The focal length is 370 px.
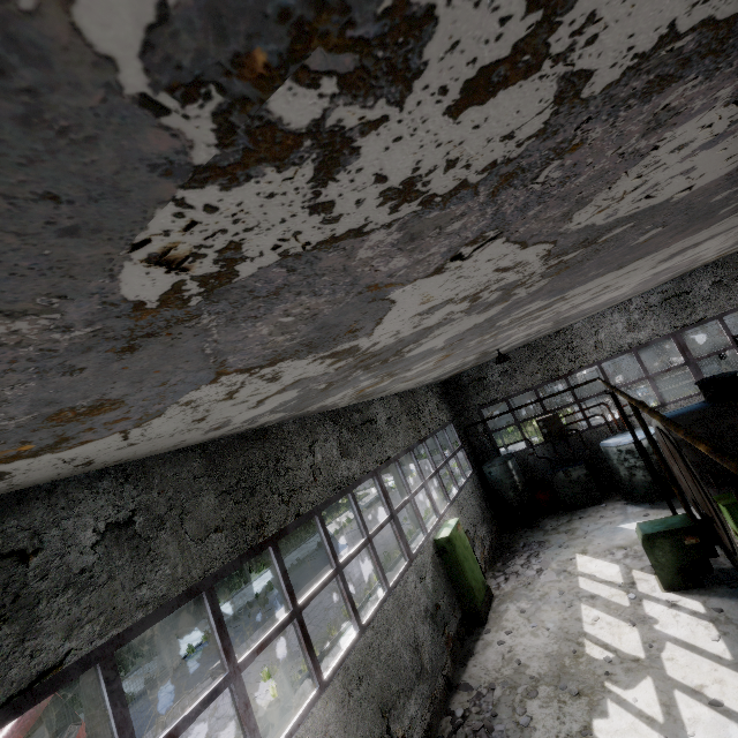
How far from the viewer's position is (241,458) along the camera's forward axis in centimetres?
633

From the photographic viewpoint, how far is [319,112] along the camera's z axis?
38.7 inches

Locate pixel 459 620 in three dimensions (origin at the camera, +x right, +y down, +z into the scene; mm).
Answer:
(2461, 6849, 10031)

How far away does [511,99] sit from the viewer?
4.02ft

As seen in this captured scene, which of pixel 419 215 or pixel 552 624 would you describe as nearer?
pixel 419 215

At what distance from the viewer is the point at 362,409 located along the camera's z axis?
34.3 feet

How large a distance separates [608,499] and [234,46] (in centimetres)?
1783

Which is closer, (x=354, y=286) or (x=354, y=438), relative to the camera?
(x=354, y=286)

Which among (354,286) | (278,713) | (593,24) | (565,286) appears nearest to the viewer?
(593,24)

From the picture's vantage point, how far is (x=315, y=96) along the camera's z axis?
933mm

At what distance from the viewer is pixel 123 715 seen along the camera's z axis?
3814 millimetres

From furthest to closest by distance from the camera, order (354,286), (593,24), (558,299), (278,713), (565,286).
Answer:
(278,713) → (558,299) → (565,286) → (354,286) → (593,24)

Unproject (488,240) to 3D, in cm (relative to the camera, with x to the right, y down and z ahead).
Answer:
(77, -83, 237)

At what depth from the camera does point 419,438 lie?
1290cm

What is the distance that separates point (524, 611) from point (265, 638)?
25.4 ft

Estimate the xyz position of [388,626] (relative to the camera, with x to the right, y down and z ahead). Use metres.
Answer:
(0.39, 5.31, 7.60)

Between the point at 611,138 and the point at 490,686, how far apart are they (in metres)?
10.2

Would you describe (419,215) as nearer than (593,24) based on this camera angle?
No

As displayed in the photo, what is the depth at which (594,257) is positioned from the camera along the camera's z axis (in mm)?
4230

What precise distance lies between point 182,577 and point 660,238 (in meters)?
7.51

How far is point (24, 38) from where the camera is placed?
62cm

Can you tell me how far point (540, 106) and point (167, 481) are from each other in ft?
18.7

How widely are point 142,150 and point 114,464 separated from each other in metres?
4.86
